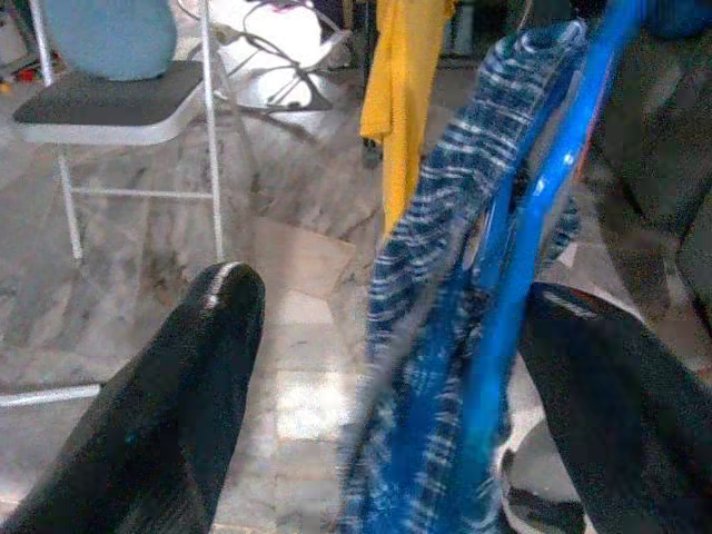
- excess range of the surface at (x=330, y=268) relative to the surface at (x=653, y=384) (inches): 42.9
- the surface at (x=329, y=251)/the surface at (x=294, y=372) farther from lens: surface at (x=329, y=251)
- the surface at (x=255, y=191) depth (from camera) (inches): 53.4
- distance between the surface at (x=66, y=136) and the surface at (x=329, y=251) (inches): 24.9
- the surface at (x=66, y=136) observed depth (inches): 35.8
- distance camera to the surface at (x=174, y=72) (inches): 41.1
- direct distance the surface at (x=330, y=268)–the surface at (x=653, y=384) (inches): 43.1
